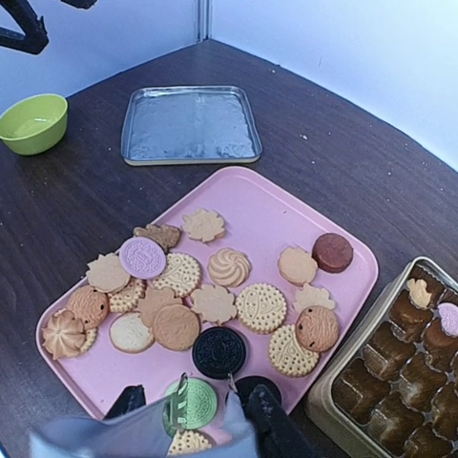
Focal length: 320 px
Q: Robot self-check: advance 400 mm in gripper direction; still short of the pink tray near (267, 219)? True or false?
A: False.
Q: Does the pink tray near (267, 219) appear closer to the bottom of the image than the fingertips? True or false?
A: False.
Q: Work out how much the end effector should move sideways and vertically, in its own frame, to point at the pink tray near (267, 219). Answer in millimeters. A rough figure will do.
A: Right: 83 mm, then down: 48 mm.
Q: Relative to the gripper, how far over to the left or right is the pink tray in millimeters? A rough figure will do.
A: Right: 83 mm.
